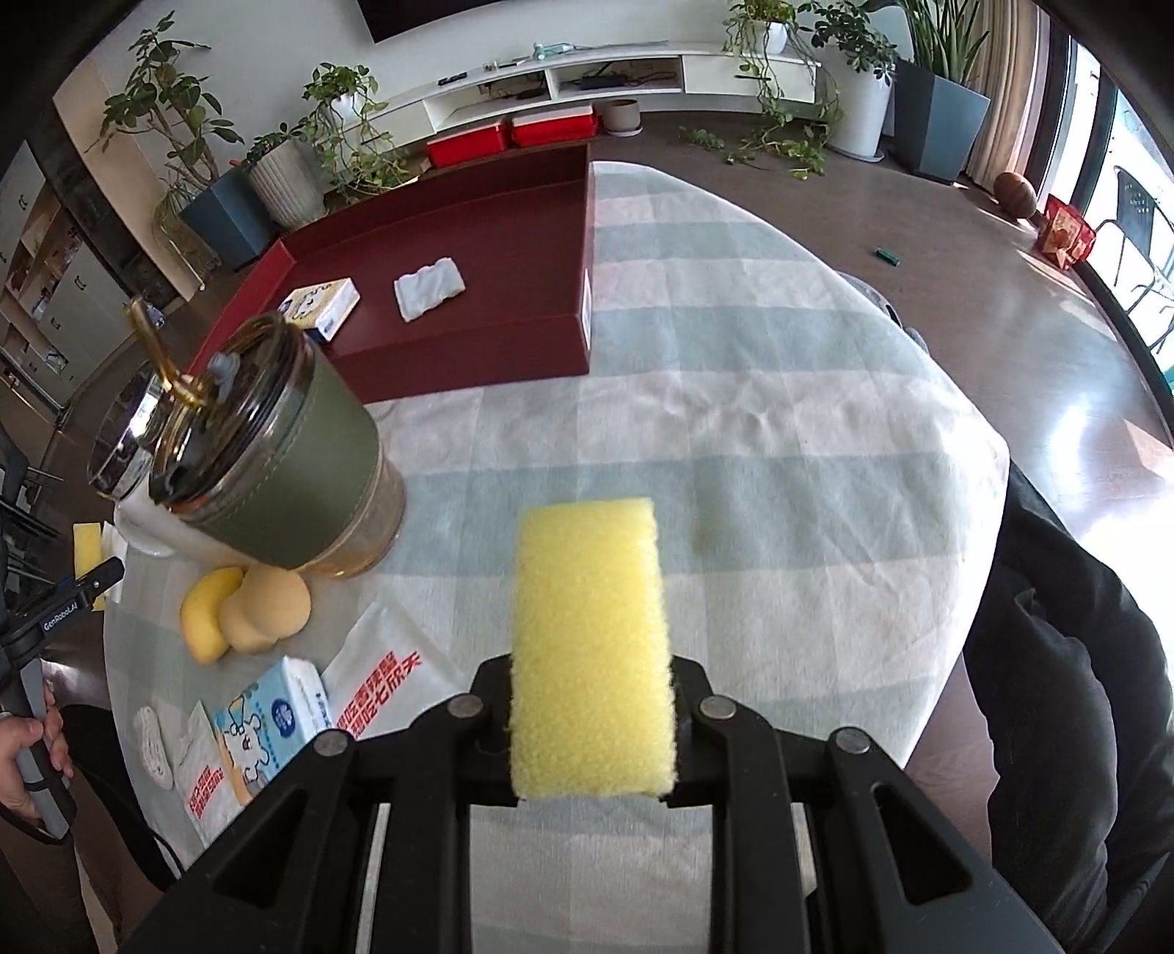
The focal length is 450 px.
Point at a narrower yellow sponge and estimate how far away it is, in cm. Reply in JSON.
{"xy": [593, 723], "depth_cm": 6.6}
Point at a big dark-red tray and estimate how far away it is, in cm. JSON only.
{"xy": [511, 220], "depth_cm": 31.2}
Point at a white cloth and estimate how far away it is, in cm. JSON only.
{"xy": [430, 286], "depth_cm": 28.0}
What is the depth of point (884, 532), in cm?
16.8
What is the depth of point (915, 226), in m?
0.937
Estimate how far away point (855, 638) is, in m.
0.153
